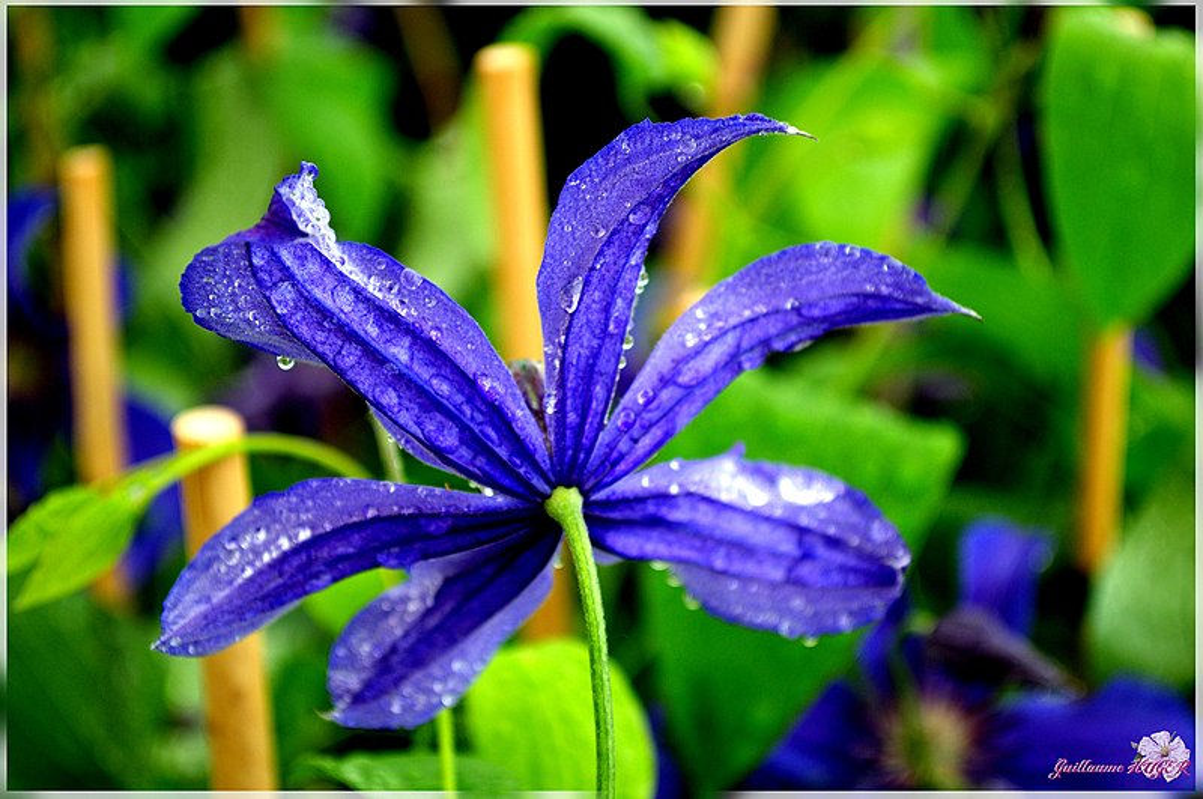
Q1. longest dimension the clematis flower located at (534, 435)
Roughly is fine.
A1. 9 cm

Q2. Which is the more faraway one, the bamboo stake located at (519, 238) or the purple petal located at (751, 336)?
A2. The bamboo stake

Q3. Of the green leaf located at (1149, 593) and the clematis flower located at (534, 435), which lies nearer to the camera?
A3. The clematis flower

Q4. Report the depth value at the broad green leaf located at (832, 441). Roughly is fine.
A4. 30 cm

